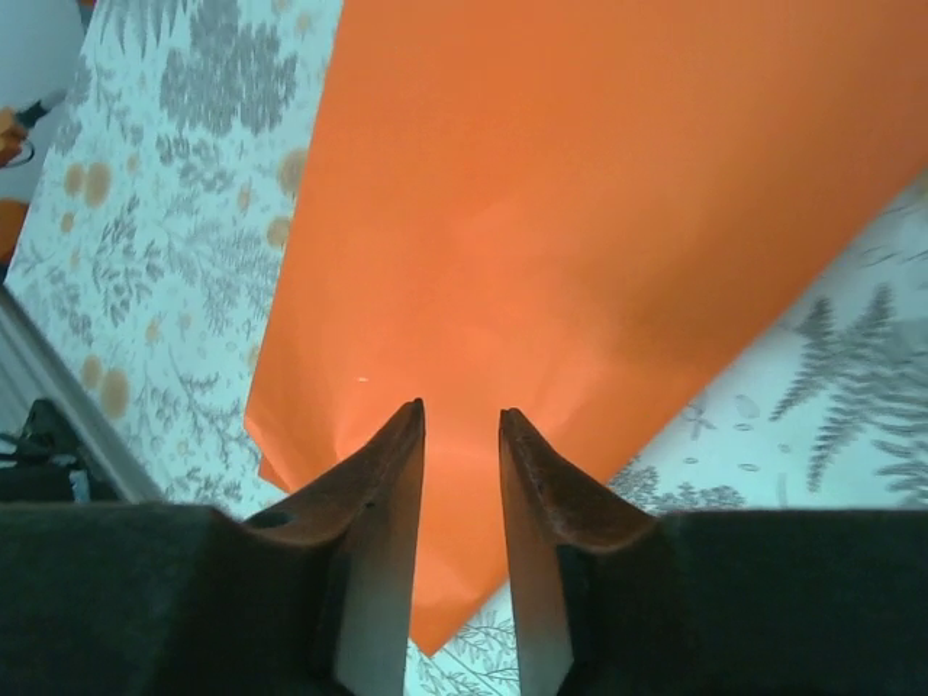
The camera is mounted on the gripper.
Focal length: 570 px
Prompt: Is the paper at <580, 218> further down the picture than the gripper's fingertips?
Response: No.

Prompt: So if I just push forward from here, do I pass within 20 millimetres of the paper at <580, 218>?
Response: No

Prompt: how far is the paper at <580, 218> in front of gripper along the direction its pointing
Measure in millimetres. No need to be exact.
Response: Counting only the direction the gripper points, the paper at <580, 218> is ahead of the jaw tips by 89 millimetres.

